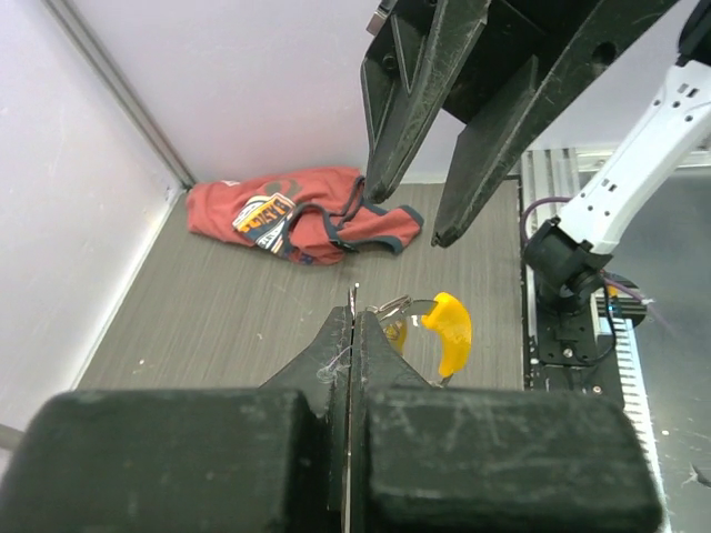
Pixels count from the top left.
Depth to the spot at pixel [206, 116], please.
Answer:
84.2cm
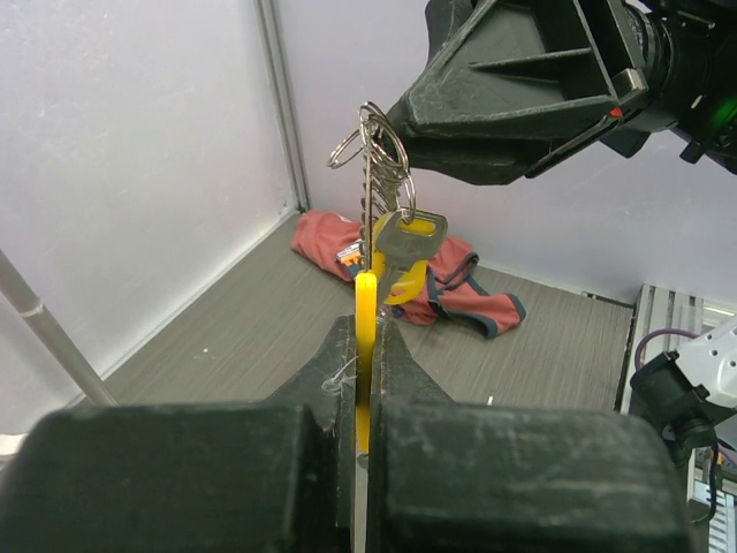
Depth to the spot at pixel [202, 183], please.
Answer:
80.5cm
